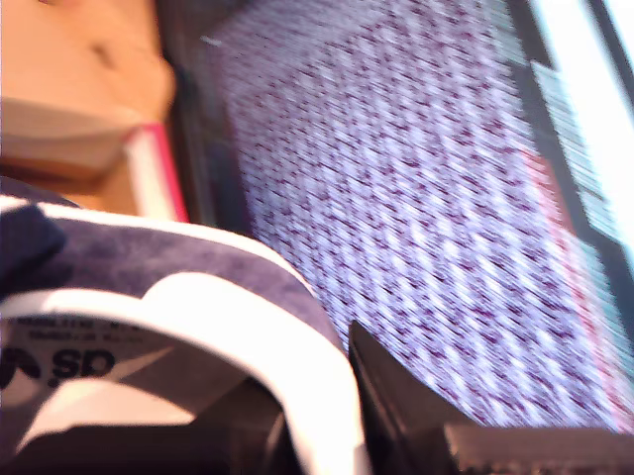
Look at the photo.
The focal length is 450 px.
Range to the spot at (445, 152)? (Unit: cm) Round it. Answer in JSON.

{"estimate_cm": 24}

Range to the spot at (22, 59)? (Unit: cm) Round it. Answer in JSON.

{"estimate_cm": 30}

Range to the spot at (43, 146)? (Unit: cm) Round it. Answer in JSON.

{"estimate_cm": 32}

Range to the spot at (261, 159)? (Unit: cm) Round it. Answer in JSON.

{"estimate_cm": 31}

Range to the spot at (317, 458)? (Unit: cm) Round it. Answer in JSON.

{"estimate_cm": 8}

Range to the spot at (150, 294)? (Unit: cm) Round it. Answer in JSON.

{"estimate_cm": 8}

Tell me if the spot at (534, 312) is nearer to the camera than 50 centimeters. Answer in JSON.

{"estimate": true}

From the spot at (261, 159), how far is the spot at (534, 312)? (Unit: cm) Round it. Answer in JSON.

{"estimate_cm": 19}

